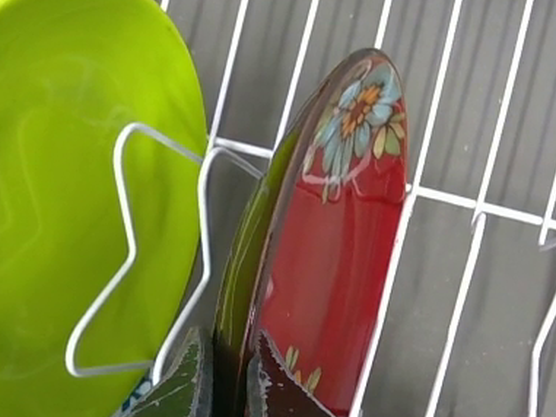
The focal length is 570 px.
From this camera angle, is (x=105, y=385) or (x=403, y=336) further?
(x=403, y=336)

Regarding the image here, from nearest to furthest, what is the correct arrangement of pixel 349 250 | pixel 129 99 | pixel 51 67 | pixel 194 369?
pixel 194 369, pixel 51 67, pixel 129 99, pixel 349 250

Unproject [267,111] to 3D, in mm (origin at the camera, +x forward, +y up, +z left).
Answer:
(258, 42, 5)

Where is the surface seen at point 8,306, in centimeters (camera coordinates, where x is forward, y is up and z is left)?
(15.6, -2.8, 7.7)

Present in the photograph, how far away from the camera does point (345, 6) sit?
0.867 feet

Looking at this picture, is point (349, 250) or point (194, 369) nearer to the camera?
point (194, 369)

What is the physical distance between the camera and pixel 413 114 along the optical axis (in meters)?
0.265

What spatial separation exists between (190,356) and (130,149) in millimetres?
96

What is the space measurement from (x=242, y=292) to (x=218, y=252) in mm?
133

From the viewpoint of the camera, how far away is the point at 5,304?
15.5 centimetres

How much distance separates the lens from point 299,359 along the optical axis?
0.188 meters

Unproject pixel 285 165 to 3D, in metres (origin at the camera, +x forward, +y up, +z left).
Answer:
(0.130, 0.009, -0.002)

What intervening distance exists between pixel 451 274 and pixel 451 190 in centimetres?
3.9

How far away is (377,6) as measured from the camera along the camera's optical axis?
26.6cm

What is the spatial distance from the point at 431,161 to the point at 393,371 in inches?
3.81

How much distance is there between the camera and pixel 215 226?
0.251 meters

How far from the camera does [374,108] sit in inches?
8.00

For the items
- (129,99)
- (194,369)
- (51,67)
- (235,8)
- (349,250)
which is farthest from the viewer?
(235,8)

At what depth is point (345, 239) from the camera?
0.210m

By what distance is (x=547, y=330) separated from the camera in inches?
10.55

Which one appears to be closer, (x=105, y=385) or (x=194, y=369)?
(x=194, y=369)

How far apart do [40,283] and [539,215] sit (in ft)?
0.719

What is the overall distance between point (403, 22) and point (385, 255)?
0.352ft
